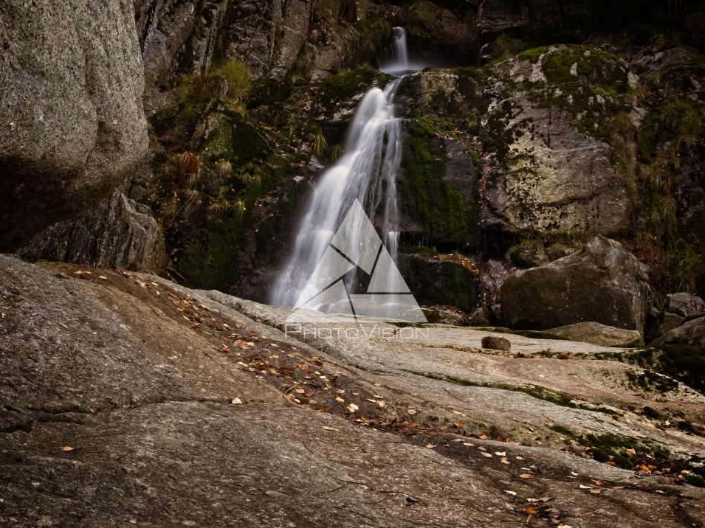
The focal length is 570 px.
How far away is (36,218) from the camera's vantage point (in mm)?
4533

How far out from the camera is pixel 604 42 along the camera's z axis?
71.5 feet

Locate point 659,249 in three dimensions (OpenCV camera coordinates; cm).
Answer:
(829, -39, 1527)

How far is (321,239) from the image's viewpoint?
47.9 ft

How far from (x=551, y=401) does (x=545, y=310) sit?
5.99 metres

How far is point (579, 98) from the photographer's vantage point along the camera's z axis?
16987 millimetres

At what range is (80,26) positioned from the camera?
4179 mm

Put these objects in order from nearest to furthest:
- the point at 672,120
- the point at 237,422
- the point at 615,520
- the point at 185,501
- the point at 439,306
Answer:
the point at 185,501 → the point at 615,520 → the point at 237,422 → the point at 439,306 → the point at 672,120

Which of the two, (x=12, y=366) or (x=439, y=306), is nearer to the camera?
(x=12, y=366)

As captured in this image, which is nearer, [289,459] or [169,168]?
[289,459]

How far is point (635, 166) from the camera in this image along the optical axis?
16213mm

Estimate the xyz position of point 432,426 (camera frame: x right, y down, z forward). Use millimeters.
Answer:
(649, 1324, 4603)

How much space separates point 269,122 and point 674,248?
11921 millimetres

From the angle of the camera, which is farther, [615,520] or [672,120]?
[672,120]

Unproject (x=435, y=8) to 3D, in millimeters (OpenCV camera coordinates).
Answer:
(3662, -11220, 24962)

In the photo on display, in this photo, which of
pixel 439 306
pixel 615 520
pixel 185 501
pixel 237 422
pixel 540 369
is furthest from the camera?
pixel 439 306

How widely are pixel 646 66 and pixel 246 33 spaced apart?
535 inches

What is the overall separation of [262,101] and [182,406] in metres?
15.4

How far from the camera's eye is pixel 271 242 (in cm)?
1444

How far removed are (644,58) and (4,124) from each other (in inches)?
835

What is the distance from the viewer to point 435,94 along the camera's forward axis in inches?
703

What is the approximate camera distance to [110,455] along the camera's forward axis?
252cm

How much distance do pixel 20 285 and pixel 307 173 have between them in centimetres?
1237
